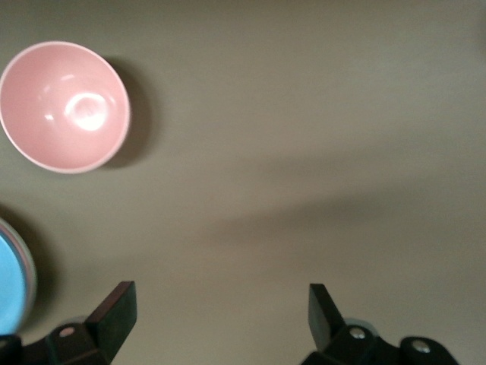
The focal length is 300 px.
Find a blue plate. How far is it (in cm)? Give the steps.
Position in the image: (11, 285)
Edge pixels: (18, 234), (18, 328)
Apparent span = 328 - 234 = 94 px
True span ≈ 11.5 cm
Depth = focal length · true span / apparent span = 300 · 11.5 / 94 = 36.7 cm
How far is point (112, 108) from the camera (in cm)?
34.9
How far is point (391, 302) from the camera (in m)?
0.415
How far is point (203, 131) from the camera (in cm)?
37.3
